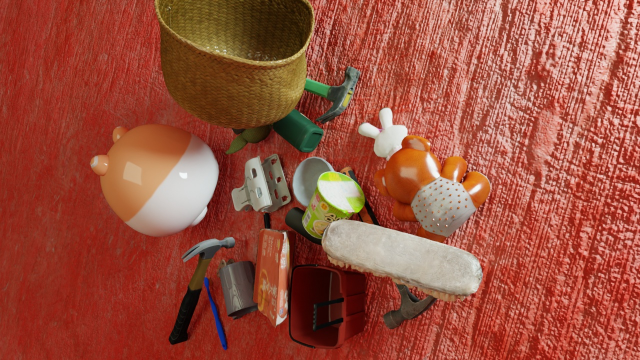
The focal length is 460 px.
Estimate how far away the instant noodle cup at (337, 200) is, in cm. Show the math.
Edges: (344, 174), (318, 238)
Real size ≈ 13.3 cm
Size in pixels = √((344 - 318)² + (238 - 174)²) = 69 px
Distance = focal length × real size / size in pixels = 460 × 13.3 / 69 = 88.7 cm
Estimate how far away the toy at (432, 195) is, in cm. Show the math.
Edges: (389, 157), (467, 219)
Real size ≈ 17.4 cm
Size in pixels = √((467 - 389)² + (219 - 157)²) = 100 px
Distance = focal length × real size / size in pixels = 460 × 17.4 / 100 = 80.0 cm
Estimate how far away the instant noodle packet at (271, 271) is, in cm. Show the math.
Edges: (283, 230), (274, 326)
Real size ≈ 18.7 cm
Size in pixels = √((283 - 274)² + (326 - 230)²) = 96 px
Distance = focal length × real size / size in pixels = 460 × 18.7 / 96 = 89.6 cm
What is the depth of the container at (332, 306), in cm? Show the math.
Edges: (326, 266), (326, 348)
Real size ≈ 14.9 cm
Size in pixels = 348 - 266 = 82 px
Distance = focal length × real size / size in pixels = 460 × 14.9 / 82 = 83.6 cm
